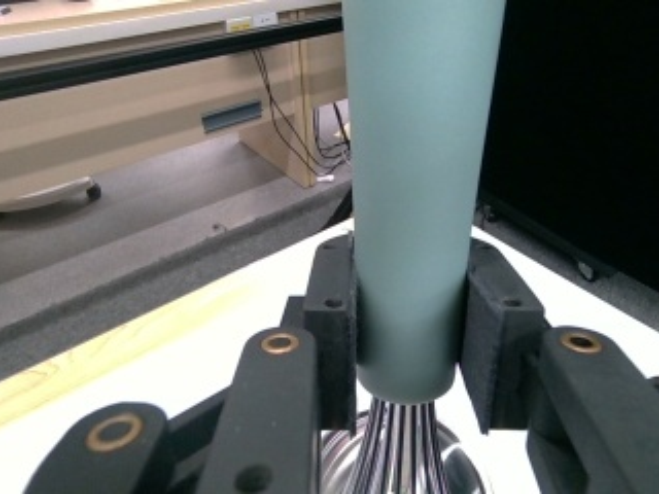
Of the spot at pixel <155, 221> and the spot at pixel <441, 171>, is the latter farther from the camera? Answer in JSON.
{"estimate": false}

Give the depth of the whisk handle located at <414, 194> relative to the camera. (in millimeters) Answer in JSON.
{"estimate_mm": 77}

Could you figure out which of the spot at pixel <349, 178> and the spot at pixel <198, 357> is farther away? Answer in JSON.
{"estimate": "spot at pixel <349, 178>"}

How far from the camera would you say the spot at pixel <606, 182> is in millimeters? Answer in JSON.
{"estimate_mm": 1099}

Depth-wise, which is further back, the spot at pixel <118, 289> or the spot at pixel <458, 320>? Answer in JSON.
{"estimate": "spot at pixel <118, 289>"}

